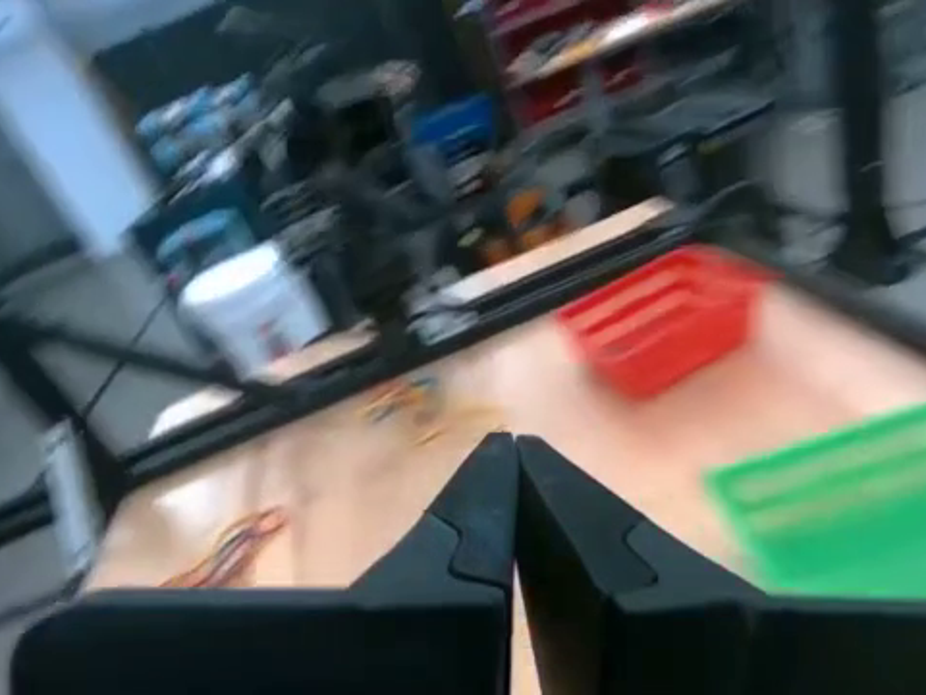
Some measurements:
1. which one closer to gripper, the green basket at (913, 508) or the red basket at (691, 331)?
green basket
